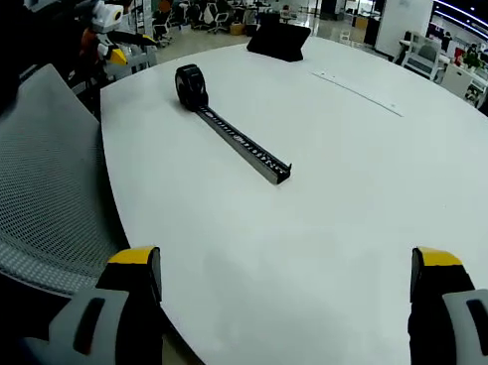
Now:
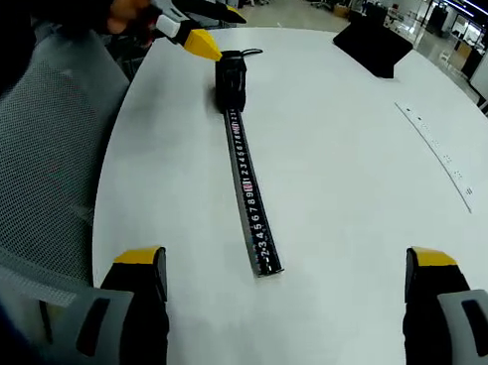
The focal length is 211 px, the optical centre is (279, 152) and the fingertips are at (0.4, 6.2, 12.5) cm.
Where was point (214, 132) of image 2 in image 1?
[194, 124]
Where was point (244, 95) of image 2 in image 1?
[206, 95]
